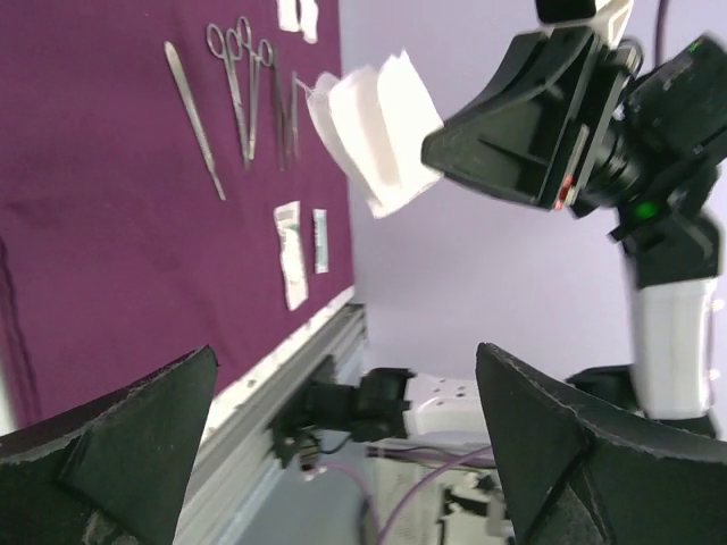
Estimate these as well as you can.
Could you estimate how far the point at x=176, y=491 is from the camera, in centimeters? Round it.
It's about 12 cm away.
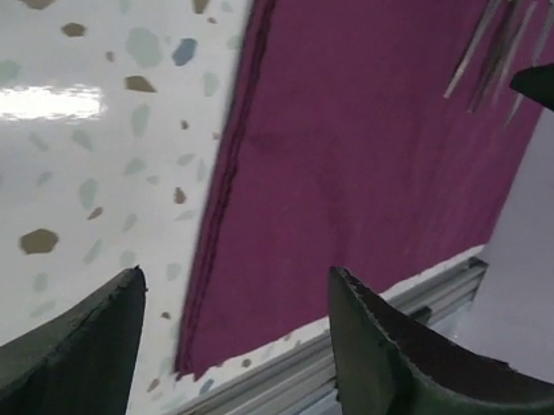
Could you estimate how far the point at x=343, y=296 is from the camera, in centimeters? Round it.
It's about 12 cm away.
